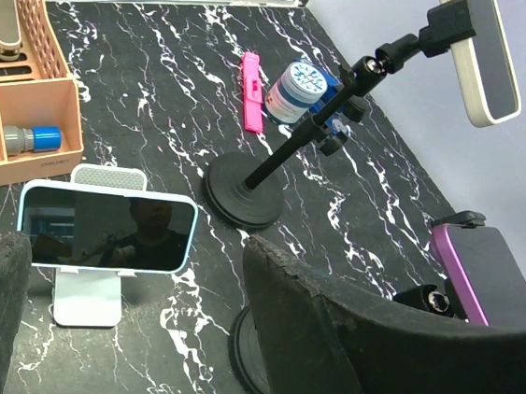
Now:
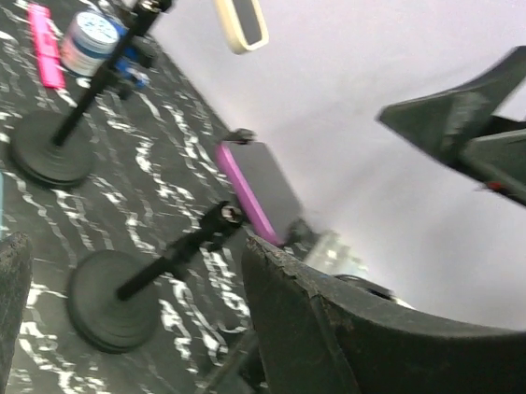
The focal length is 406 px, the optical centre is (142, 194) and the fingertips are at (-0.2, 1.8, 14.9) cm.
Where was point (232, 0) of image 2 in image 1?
[479, 69]
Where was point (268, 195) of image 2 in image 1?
[492, 292]
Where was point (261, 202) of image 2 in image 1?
[481, 299]
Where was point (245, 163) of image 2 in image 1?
[466, 251]
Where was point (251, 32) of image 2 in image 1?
[500, 104]
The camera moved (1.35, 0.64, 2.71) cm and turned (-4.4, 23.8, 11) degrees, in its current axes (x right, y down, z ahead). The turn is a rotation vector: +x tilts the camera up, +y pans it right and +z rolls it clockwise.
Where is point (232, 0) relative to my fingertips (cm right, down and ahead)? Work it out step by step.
In image 1: (479, 69)
Lens distortion: small
With the camera's turn undone = (479, 69) rotated by (4.4, -23.8, -11) degrees = (238, 24)
Shift in y = 24 − 0 = 24 px
Pixels from centre = 24 − 194 = -170 px
Depth = (focal length × move down − pixels from centre × move ahead) / shift = (406 × 0.64 − (-170) × 2.71) / 24 = (259.84 − (-460.7)) / 24 = 720.54 / 24 = 30.0 cm
Right of the camera ≈ 6.7 cm
Down from the camera ≈ -14.5 cm
From the fingertips = (right, down, depth) − fingertips = (6.7, -14.5, 30.0) − (-0.2, 1.8, 14.9) = (6.9, -16.3, 15.1) cm
Between the fingers? no
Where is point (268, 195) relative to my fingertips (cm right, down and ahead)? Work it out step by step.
In image 1: (492, 292)
Lens distortion: small
With the camera's turn undone = (492, 292) rotated by (4.4, -23.8, -11) degrees = (271, 203)
Shift in y = 203 − 195 = 8 px, too small to triangulate
Estimated depth ≈ 26.3 cm
Right of the camera = (x − centre x) × depth / focal length = (268 − 142) × 26.3 / 406 = 8.2 cm
Down from the camera = (y − centre y) × depth / focal length = (195 − 194) × 26.3 / 406 = 0.1 cm
From the fingertips = (right, down, depth) − fingertips = (8.2, 0.1, 26.3) − (-0.2, 1.8, 14.9) = (8.4, -1.7, 11.4) cm
Between the fingers? no
